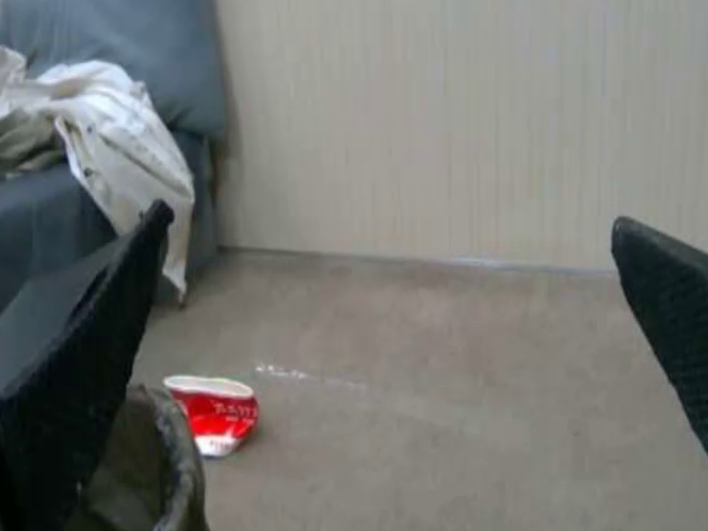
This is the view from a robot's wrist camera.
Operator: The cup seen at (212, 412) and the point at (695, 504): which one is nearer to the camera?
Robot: The point at (695, 504).
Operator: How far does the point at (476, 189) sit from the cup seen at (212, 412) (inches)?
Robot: About 27.1 in.
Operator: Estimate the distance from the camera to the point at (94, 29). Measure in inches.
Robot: About 49.9 in.
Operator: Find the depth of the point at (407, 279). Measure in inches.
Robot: About 48.3 in.
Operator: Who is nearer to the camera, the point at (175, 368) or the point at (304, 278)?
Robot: The point at (175, 368).
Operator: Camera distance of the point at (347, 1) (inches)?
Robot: About 46.4 in.
